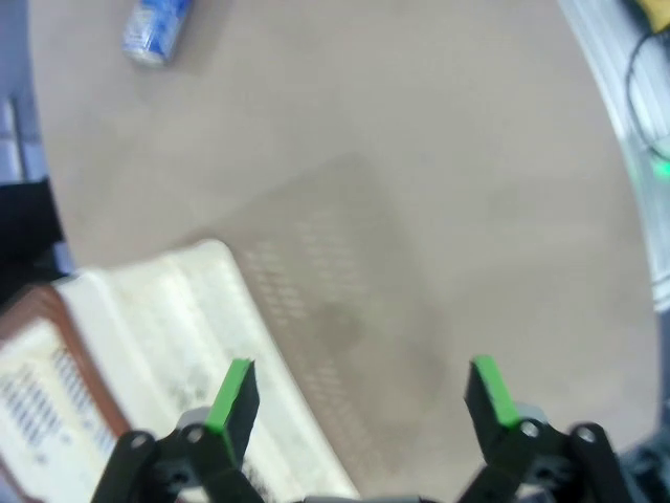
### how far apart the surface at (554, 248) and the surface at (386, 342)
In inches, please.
Approximately 6.9 inches.

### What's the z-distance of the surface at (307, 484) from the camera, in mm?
I'd say 271 millimetres.

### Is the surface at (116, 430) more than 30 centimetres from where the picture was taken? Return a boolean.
false

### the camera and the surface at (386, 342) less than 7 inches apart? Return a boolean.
false

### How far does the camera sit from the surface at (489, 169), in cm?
Estimated at 29.9 centimetres.

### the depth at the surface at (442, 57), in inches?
The surface at (442, 57) sits about 11.4 inches away.

